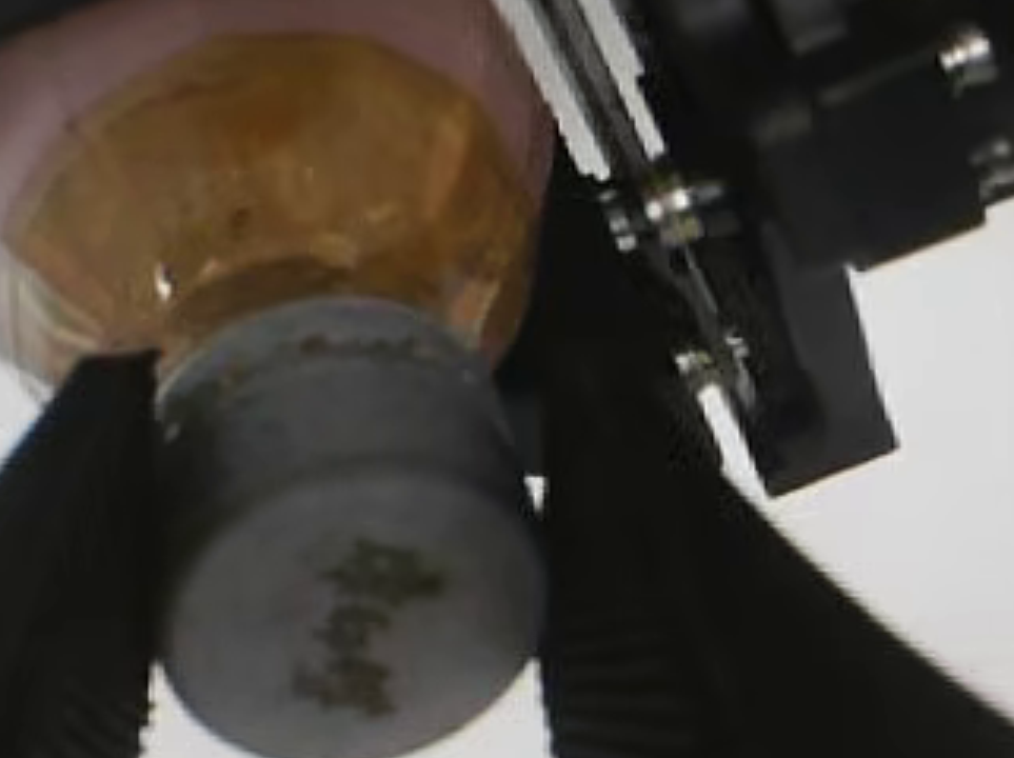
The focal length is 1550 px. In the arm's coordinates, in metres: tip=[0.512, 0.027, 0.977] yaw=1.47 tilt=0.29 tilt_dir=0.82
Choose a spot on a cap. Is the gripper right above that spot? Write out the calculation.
Cap: at (349, 582)
Where the gripper would land: (355, 483)
Error right in the picture ~ -0.004 m
Error up in the picture ~ 0.008 m, after correcting for the viewing angle (in raw pixels, the point is below the landing spot)
Picture right, in the arm's axes = (cos(yaw), sin(yaw)) = (cos(1.47), sin(1.47)) = (0.101, 0.995)
Picture up, in the arm's axes = (-sin(yaw), cos(yaw)) = (-0.995, 0.101)
Move = error right * picture right + error up * picture up = -0.004 * (0.101, 0.995) + 0.008 * (-0.995, 0.101) = (-0.008, -0.003) m
Target = tip + move = (0.512, 0.027) + (-0.008, -0.003) = (0.504, 0.024) m
Length of the move = sqrt((-0.008)**2 + (-0.003)**2) = 0.009 m
Lined up (within 0.02 m)? 0.009 < 0.02, so yes
